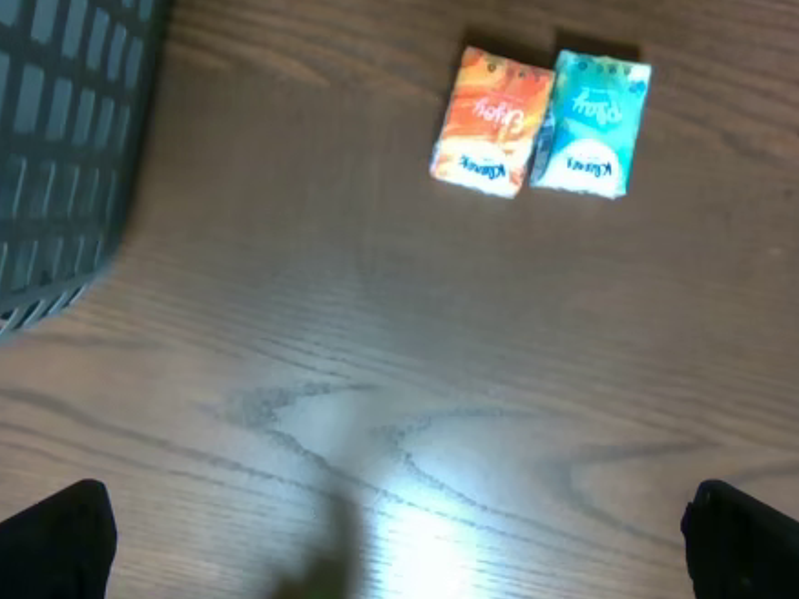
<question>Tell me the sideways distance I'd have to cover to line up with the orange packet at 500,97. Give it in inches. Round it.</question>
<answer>2 inches to the right</answer>
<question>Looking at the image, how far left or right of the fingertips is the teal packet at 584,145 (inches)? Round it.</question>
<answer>4 inches to the right</answer>
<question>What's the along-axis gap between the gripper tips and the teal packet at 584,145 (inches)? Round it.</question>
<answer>10 inches</answer>
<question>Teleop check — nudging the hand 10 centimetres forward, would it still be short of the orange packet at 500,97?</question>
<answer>Yes</answer>
